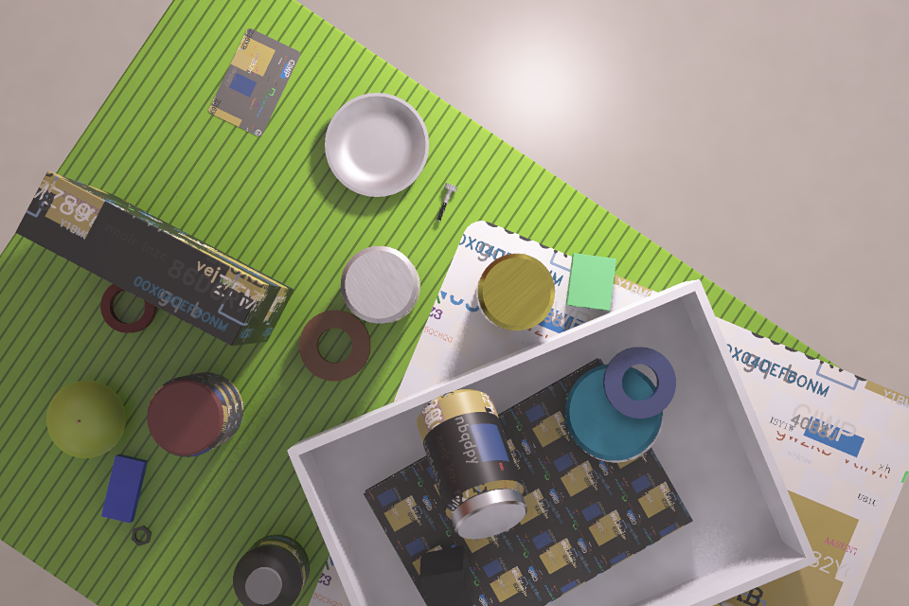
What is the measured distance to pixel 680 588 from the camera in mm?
1764

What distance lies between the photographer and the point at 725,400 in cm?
177.2

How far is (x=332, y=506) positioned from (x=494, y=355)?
20.1 cm

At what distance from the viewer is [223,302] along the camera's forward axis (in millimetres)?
1503

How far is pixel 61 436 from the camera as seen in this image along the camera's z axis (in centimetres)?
173.1

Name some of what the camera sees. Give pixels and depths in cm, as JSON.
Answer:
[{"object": "block", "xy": [124, 488], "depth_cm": 176.7}]

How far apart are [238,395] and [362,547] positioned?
179 mm

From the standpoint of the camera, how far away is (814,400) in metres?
1.789

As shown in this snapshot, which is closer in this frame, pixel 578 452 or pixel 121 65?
pixel 578 452

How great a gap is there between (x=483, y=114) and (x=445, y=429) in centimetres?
86.0

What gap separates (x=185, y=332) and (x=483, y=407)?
0.306 metres

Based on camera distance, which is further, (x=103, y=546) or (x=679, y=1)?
(x=679, y=1)

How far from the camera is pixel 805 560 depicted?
5.471 feet

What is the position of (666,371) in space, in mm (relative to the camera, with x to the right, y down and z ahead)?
(182, 59, 1686)

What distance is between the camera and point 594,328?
1.669 m

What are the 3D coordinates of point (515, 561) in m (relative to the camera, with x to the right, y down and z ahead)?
(0.054, 0.231, 1.750)

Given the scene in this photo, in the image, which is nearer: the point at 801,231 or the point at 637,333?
the point at 637,333

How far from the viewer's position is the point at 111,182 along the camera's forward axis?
1.791 metres
